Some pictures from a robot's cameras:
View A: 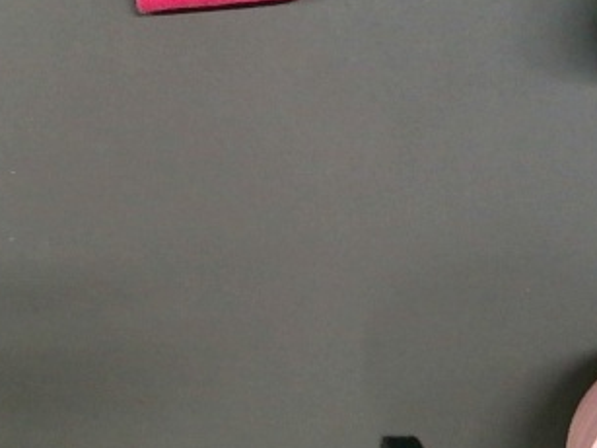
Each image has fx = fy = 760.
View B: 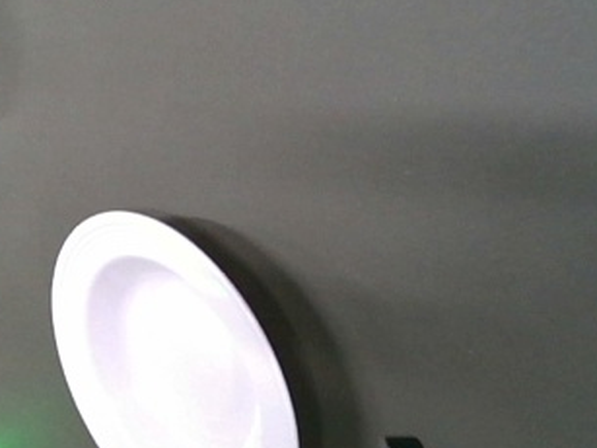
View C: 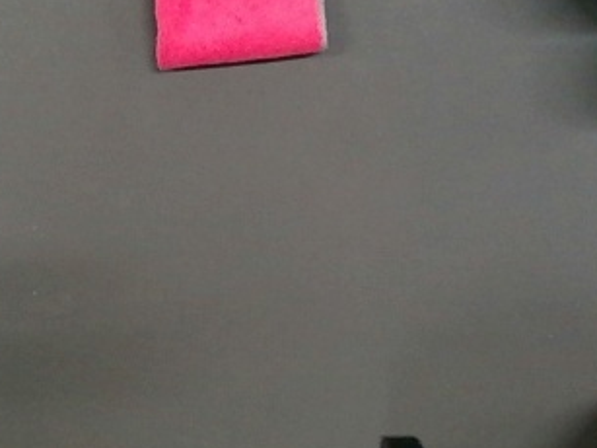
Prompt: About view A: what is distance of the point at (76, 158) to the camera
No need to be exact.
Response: About 22 in.

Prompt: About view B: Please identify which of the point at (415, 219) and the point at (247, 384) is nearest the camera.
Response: The point at (415, 219).

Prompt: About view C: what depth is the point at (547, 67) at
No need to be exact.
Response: About 23 in.

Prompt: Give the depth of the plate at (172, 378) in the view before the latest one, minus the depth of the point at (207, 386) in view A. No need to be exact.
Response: -5 in.

